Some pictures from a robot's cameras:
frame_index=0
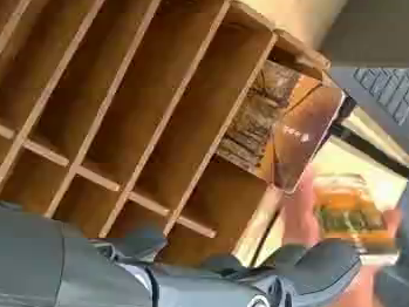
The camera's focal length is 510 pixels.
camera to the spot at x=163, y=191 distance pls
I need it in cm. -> about 26.4 centimeters
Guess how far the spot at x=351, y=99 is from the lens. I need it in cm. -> about 52.5 centimeters
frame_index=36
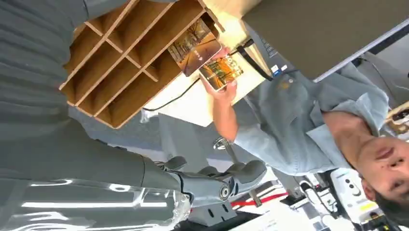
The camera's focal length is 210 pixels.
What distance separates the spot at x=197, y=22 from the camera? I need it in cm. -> about 22.9 centimeters
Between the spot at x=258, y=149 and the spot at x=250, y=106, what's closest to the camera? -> the spot at x=258, y=149
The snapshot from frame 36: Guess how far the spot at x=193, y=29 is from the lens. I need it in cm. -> about 23.1 centimeters
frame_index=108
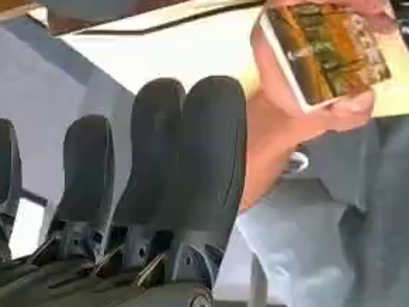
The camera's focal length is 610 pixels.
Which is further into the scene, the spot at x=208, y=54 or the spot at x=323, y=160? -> the spot at x=323, y=160
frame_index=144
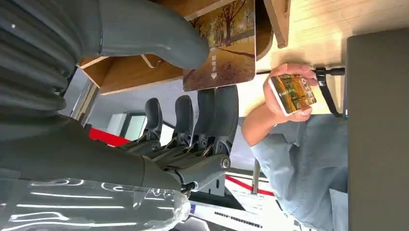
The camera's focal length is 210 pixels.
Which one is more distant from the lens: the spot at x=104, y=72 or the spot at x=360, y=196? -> the spot at x=104, y=72
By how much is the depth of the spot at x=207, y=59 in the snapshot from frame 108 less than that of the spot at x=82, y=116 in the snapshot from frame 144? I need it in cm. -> 21.6 centimeters
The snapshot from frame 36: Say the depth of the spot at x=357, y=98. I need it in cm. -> about 79.1 centimeters
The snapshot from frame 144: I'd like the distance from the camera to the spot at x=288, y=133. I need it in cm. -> about 80.5 centimeters
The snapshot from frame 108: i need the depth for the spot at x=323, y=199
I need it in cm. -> about 76.1 centimeters
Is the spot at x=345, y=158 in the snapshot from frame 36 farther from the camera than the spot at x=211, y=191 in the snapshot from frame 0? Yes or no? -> yes
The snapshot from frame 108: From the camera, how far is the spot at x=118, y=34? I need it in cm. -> about 53.4 centimeters
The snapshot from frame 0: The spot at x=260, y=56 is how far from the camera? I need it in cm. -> about 24.9 centimeters
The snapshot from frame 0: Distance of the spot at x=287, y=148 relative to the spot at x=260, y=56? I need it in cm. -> about 4.7 centimeters
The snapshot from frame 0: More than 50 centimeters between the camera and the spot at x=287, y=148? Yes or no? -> no
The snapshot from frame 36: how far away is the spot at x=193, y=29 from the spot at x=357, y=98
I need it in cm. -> about 81.9 centimeters
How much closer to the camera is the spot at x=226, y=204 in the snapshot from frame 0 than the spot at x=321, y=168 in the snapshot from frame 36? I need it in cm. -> 49.3 centimeters
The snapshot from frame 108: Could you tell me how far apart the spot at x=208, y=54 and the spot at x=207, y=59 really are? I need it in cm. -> about 0.9 centimeters
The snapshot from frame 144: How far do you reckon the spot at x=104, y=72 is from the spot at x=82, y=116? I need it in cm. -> about 65.4 centimeters
